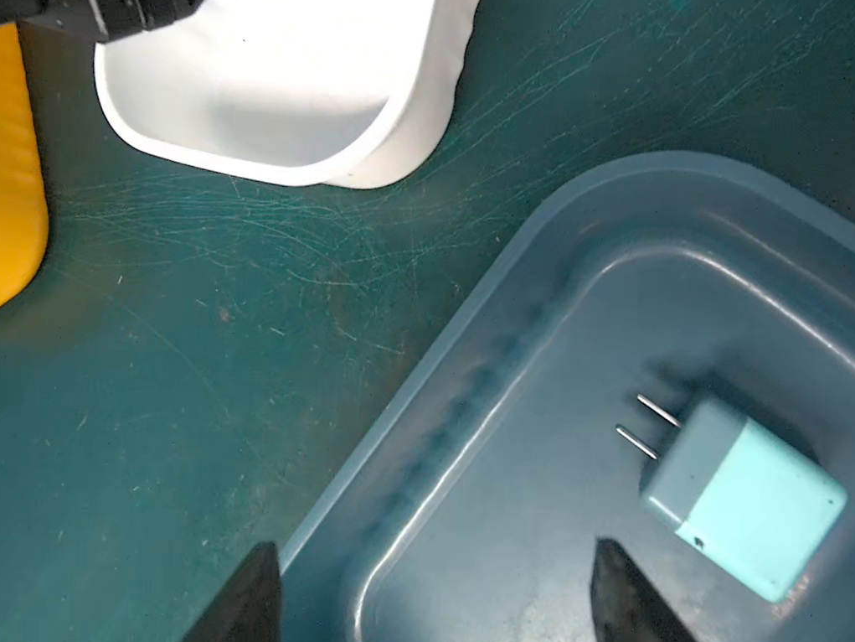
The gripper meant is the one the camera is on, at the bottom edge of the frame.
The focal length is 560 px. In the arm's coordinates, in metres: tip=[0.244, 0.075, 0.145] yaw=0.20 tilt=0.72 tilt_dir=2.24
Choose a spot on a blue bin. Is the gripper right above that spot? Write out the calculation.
Blue bin: pixel (490, 277)
Spot straight below the gripper: (566, 466)
Offset right in the image ≈ -0.012 m
Offset up in the image ≈ 0.061 m
Image right, in the arm's axes = (cos(yaw), sin(yaw)) = (cos(0.20), sin(0.20)) = (0.980, 0.199)
Image up, in the arm's axes = (-sin(yaw), cos(yaw)) = (-0.199, 0.980)
Move = offset right · image right + offset up · image up = -0.012 · (0.980, 0.199) + 0.061 · (-0.199, 0.980) = (-0.024, 0.057) m
New position = tip + move = (0.244, 0.075) + (-0.024, 0.057) = (0.220, 0.132) m
Length of the move = √((-0.024)² + 0.057²) = 0.062 m
Lined up (within 0.02 m)? 0.062 ≥ 0.02, so no
